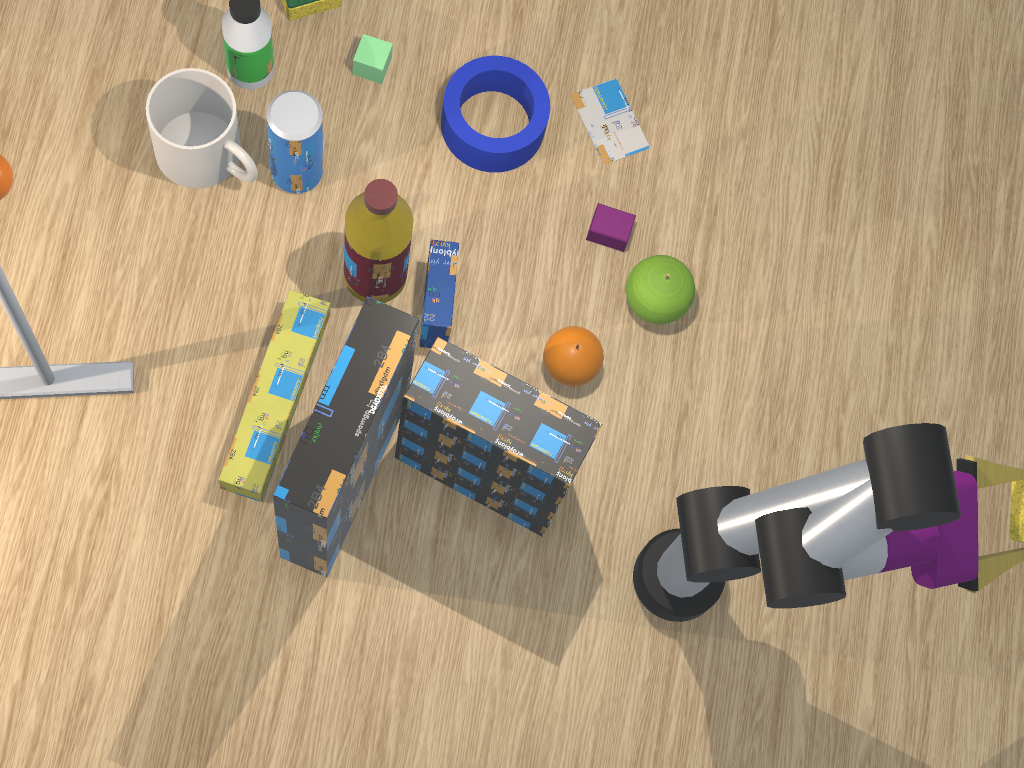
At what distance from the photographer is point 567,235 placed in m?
1.818

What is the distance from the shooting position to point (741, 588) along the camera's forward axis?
1726 millimetres

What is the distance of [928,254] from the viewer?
1.852m

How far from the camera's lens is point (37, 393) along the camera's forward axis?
5.586 ft

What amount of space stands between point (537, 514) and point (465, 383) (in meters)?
0.179

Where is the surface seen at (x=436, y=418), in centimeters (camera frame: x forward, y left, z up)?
(154.3, 6.6, -3.0)

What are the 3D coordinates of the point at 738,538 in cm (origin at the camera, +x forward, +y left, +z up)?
(149.0, -19.0, -13.0)

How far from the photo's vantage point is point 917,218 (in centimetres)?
186.3

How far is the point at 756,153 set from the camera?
1.867 m

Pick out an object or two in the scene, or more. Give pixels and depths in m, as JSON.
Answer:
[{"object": "block", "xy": [610, 227], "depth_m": 1.794}]

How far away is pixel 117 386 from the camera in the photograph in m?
1.712

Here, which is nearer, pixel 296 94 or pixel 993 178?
pixel 296 94

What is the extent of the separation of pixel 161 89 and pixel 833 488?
772mm

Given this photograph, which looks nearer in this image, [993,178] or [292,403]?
[292,403]

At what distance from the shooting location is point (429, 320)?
5.588 feet

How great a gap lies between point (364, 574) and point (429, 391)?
0.243 metres

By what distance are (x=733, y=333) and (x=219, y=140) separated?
54.7cm

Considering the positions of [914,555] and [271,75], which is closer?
[914,555]
